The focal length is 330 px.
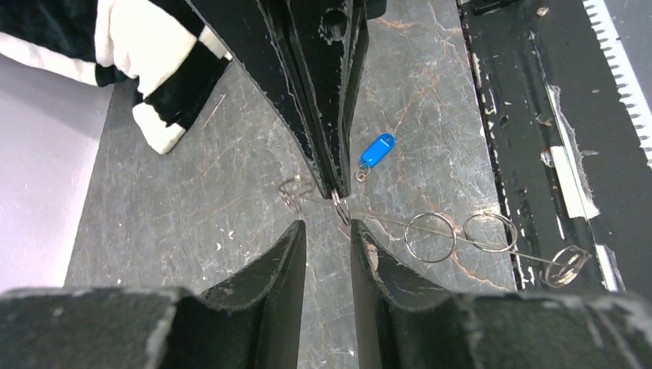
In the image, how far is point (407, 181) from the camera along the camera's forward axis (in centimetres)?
36.7

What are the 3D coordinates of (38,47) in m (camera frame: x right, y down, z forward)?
(-0.444, -0.209, 0.499)

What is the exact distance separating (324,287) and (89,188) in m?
0.546

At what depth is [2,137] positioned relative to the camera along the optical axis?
1.865ft

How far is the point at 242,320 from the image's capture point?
0.155ft

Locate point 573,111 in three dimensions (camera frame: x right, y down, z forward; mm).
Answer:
(231, -70, 314)

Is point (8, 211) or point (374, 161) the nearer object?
point (374, 161)

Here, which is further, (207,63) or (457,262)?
(207,63)

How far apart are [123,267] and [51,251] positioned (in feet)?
0.629

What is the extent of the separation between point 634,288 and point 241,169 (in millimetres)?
441

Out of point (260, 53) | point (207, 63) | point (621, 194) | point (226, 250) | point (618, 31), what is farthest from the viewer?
point (207, 63)

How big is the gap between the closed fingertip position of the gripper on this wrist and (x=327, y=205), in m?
0.251

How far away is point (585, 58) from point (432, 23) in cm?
17.4

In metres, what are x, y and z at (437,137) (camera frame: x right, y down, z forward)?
(0.118, -0.053, 0.368)

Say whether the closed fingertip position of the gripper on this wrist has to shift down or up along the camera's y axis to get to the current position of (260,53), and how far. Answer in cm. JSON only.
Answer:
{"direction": "up", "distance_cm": 5.9}

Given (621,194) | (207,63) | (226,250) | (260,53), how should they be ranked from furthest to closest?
(207,63) → (226,250) → (621,194) → (260,53)

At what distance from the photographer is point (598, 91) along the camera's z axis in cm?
31.0

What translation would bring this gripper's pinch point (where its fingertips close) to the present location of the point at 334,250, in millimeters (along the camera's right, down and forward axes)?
(6, 56, 229)

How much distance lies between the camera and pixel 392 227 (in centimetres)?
35.8

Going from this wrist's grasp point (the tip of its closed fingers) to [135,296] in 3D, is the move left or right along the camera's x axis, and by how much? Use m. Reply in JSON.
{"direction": "left", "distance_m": 0.018}

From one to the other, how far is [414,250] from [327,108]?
0.258 metres

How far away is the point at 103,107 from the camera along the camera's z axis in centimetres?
72.0

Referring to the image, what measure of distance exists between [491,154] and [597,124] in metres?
0.092

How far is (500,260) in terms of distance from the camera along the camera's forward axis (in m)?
0.305

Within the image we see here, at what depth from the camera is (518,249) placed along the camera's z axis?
0.301 meters

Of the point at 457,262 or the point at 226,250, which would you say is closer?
the point at 457,262

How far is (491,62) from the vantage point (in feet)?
1.207
